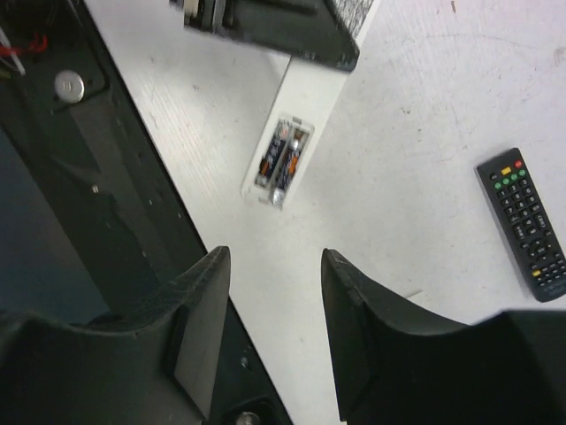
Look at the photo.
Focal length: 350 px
Work out how far the long black many-buttoned remote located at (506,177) is from the camera's viewpoint.
=> 381 millimeters
what's the side-to-side gap from the fingers to the long black many-buttoned remote
=> right 251 millimeters
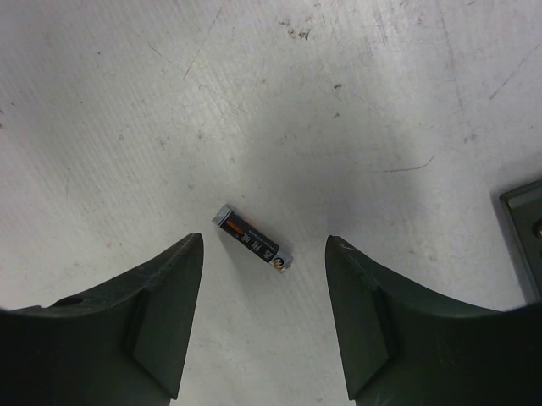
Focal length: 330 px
Work out how far the slim dark battery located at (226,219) is from the camera's viewpoint.
=> 153 millimeters
what's the side-to-side gap from the fingers to the slim dark battery
=> left 17 millimeters
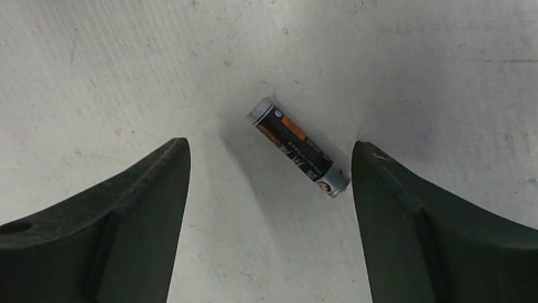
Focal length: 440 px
Work out how far the slim dark battery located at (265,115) is from the camera's viewpoint.
=> 152 millimeters
what's the side-to-side gap from the fingers to the slim dark battery
=> left 1 millimeter
